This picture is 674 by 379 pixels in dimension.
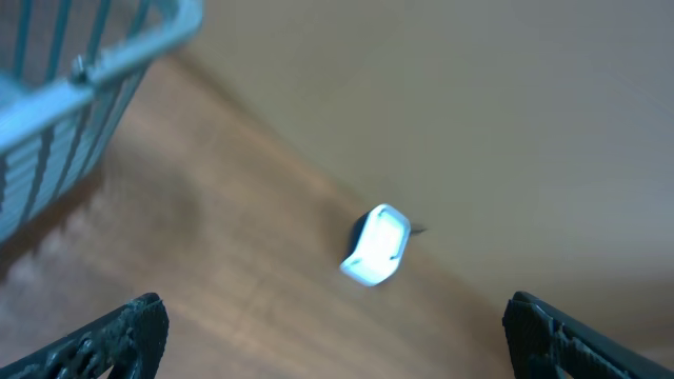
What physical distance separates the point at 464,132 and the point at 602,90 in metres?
0.197

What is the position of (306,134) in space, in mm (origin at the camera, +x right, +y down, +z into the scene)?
(-62, -112, 681)

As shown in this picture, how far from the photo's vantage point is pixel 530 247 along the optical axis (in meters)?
0.732

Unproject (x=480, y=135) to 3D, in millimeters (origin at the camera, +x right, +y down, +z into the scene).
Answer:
(245, -95, 585)

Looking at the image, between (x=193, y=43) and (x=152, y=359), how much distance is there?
643mm

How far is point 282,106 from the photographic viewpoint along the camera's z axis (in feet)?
2.142

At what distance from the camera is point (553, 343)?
0.245ft

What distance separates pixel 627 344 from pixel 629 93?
0.734m

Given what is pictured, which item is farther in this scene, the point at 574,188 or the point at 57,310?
the point at 574,188

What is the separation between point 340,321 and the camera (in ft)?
1.871

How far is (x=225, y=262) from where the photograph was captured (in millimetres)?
498

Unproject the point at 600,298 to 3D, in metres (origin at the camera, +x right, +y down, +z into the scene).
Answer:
(0.607, 0.250, 0.782)

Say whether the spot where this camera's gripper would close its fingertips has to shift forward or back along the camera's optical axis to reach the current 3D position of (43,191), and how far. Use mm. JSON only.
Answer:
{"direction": "forward", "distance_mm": 216}

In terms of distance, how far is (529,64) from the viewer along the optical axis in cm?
49.0

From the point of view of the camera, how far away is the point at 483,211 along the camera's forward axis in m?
0.696

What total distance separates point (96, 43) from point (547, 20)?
541 millimetres

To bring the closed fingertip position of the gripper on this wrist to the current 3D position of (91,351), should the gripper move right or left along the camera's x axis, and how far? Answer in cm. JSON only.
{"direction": "left", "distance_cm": 4.8}

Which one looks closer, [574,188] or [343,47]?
[343,47]

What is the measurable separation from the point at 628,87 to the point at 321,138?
488mm

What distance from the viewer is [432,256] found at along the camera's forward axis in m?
0.825

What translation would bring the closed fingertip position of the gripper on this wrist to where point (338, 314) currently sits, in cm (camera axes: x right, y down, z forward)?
(0.2, 17.5, 48.1)

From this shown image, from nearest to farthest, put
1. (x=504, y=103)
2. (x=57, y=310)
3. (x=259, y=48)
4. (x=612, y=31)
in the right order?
(x=57, y=310), (x=612, y=31), (x=504, y=103), (x=259, y=48)

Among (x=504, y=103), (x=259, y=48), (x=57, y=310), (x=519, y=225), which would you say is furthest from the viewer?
(x=519, y=225)

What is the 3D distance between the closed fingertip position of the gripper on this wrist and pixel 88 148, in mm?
349

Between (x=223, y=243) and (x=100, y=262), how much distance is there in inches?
6.16

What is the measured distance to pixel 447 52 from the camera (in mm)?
508

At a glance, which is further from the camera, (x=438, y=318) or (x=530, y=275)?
(x=530, y=275)
